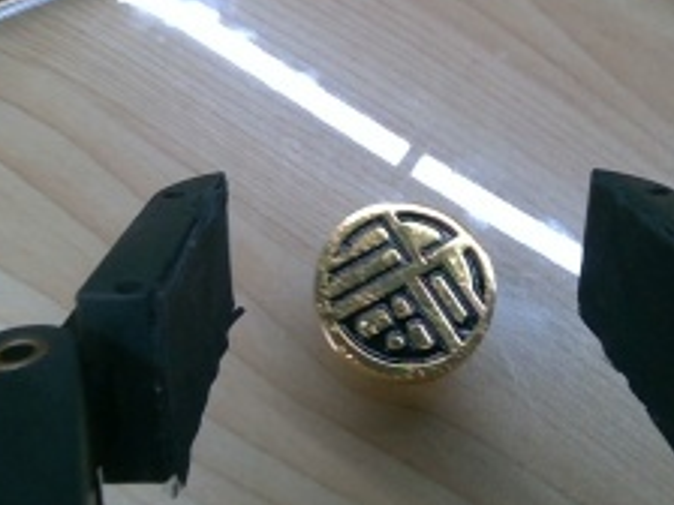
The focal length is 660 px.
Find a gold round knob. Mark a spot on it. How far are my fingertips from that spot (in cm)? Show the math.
Where the fingertips would meet: at (402, 209), depth ≈ 11.2 cm
Gold round knob: at (401, 269), depth ≈ 12.0 cm
Ahead = object depth - fingertip depth = 12.0 - 11.2 = 0.8 cm
Right of the fingertips ≈ 0.0 cm
Down from the fingertips ≈ 1.1 cm
Straight-line distance = sqrt(ahead^2 + right^2 + down^2) = sqrt(0.8^2 + 0.0^2 + 1.1^2) = 1.4 cm
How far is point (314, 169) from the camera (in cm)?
16.0
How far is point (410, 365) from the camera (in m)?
0.116
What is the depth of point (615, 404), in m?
0.139
